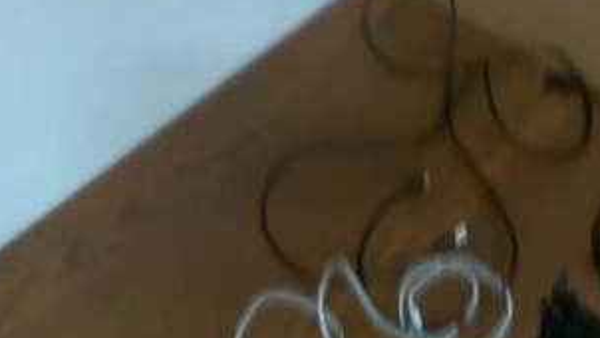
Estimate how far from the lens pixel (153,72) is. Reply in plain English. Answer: The camera is separated from pixel (153,72) by 76.6cm.
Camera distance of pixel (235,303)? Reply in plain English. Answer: The distance between the lens and pixel (235,303) is 67.6cm.
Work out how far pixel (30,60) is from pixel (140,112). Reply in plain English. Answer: Taking depth into account, pixel (30,60) and pixel (140,112) are 16.8cm apart.
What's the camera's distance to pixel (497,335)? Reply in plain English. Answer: The image puts pixel (497,335) at a depth of 60.6cm.
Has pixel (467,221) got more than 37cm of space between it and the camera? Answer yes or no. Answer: Yes
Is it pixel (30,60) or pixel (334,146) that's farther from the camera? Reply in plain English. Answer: Comparing pixel (334,146) and pixel (30,60), the more distant object is pixel (334,146).
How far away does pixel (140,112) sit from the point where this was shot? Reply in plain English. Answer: As far as I can tell, pixel (140,112) is 78.9cm from the camera.
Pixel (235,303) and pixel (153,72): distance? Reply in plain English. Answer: Going straight from pixel (235,303) to pixel (153,72) covers 29.3cm.
